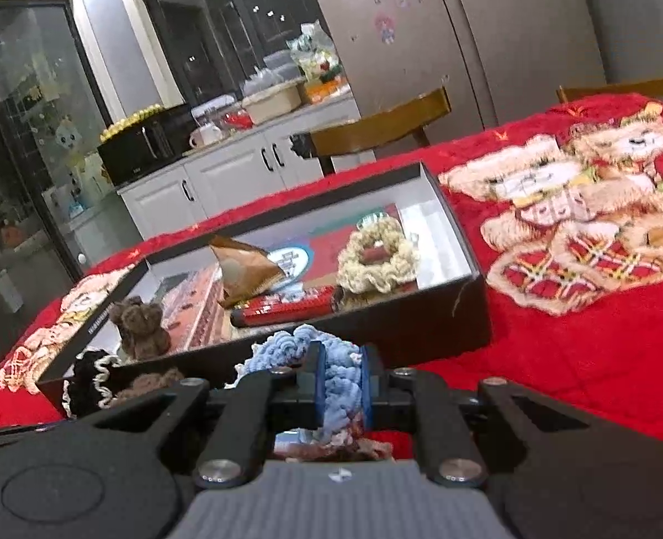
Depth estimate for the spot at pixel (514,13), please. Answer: 108.2 cm.
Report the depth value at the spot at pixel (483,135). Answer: 49.5 cm.
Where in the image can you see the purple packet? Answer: No purple packet in this image.
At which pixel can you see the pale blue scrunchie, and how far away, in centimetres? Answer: (341,371), 12.8 cm
